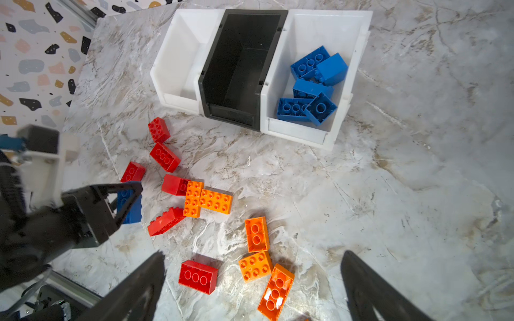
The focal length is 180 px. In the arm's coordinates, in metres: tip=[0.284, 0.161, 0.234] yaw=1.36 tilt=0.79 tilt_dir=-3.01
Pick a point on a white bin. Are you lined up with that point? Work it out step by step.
White bin: pixel (338, 30)
Going straight down, the gripper lands at: (294, 227)
Gap right in the image ≈ 0.089 m
Gap up in the image ≈ 0.276 m
Image right, in the arm's axes = (cos(yaw), sin(yaw)) = (cos(1.36), sin(1.36)) = (0.209, 0.978)
Image up, in the arm's axes = (-sin(yaw), cos(yaw)) = (-0.978, 0.209)
Move = gap right · image right + gap up · image up = 0.089 · (0.209, 0.978) + 0.276 · (-0.978, 0.209) = (-0.251, 0.145) m
Goal = tip + move = (0.284, 0.161) + (-0.251, 0.145) = (0.033, 0.306) m
Length of the move = √((-0.251)² + 0.145²) = 0.290 m
Lined up (within 0.02 m)? 0.290 ≥ 0.02, so no
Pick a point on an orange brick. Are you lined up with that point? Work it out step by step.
Orange brick: pixel (256, 265)
Going straight down, the gripper lands at: (294, 227)
Gap right in the image ≈ -0.061 m
Gap up in the image ≈ -0.053 m
Image right, in the arm's axes = (cos(yaw), sin(yaw)) = (cos(1.36), sin(1.36)) = (0.209, 0.978)
Image up, in the arm's axes = (-sin(yaw), cos(yaw)) = (-0.978, 0.209)
Move = gap right · image right + gap up · image up = -0.061 · (0.209, 0.978) + (-0.053) · (-0.978, 0.209) = (0.039, -0.071) m
Goal = tip + move = (0.284, 0.161) + (0.039, -0.071) = (0.323, 0.090) m
Length of the move = √(0.039² + (-0.071)²) = 0.081 m
Lined up (within 0.02 m)? 0.081 ≥ 0.02, so no
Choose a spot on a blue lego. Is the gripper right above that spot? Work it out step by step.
Blue lego: pixel (331, 70)
Going straight down, the gripper lands at: (294, 227)
Gap right in the image ≈ 0.077 m
Gap up in the image ≈ 0.230 m
Image right, in the arm's axes = (cos(yaw), sin(yaw)) = (cos(1.36), sin(1.36)) = (0.209, 0.978)
Image up, in the arm's axes = (-sin(yaw), cos(yaw)) = (-0.978, 0.209)
Move = gap right · image right + gap up · image up = 0.077 · (0.209, 0.978) + 0.230 · (-0.978, 0.209) = (-0.209, 0.123) m
Goal = tip + move = (0.284, 0.161) + (-0.209, 0.123) = (0.075, 0.284) m
Length of the move = √((-0.209)² + 0.123²) = 0.243 m
Lined up (within 0.02 m)? 0.243 ≥ 0.02, so no
